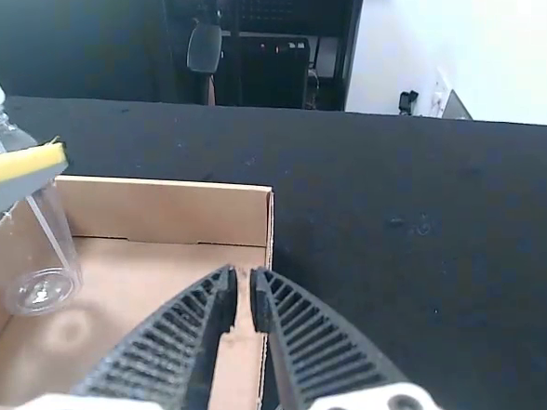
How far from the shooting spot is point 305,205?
330 mm

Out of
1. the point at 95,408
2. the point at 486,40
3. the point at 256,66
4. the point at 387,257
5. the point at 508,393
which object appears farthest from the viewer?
the point at 256,66

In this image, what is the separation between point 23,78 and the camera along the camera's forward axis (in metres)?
0.709

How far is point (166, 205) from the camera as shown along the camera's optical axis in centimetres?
27.2

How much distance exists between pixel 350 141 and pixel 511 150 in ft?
0.484

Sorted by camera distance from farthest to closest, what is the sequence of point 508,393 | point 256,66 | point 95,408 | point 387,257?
point 256,66, point 387,257, point 508,393, point 95,408

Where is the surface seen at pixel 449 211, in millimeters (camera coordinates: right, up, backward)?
(136, -5, -327)

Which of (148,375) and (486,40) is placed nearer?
(148,375)

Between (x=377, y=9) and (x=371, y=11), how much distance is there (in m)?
0.027

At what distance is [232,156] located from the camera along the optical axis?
38.0 centimetres

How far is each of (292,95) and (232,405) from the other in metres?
1.548

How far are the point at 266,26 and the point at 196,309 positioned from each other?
68.33 inches

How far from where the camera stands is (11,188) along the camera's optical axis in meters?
0.170

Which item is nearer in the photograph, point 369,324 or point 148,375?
point 148,375

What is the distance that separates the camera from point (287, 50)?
1539mm

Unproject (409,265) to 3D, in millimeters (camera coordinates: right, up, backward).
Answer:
(92, -41, -285)

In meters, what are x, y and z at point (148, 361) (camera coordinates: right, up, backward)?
(-0.027, -0.034, -0.092)

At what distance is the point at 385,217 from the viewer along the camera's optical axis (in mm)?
322

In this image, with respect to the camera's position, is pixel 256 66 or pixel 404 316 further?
pixel 256 66

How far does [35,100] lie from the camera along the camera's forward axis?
454 mm

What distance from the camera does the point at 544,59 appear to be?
0.830 metres

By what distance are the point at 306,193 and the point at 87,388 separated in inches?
10.62

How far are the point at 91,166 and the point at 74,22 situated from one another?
0.429 meters
